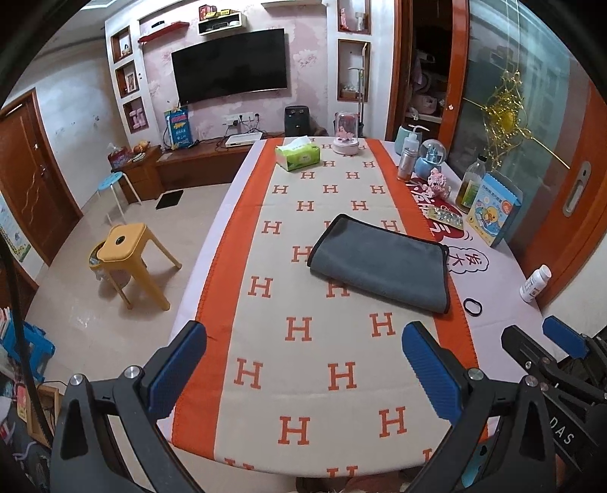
Prompt: Which one is deeper in the image, point (x=129, y=323) or point (x=393, y=283)? Return JSON.
Response: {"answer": "point (x=129, y=323)"}

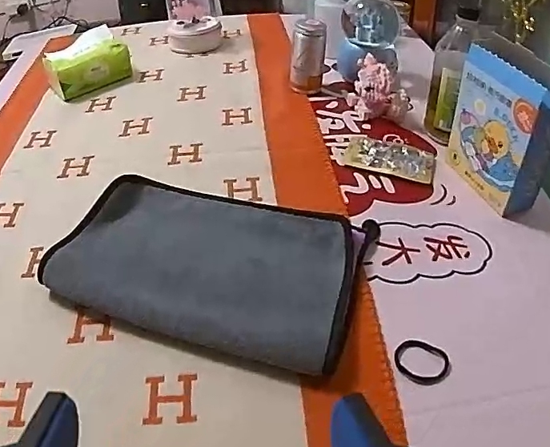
Prompt: Which one is deeper in the image, point (x=149, y=431) or point (x=236, y=187)? Return JSON.
Response: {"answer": "point (x=236, y=187)"}

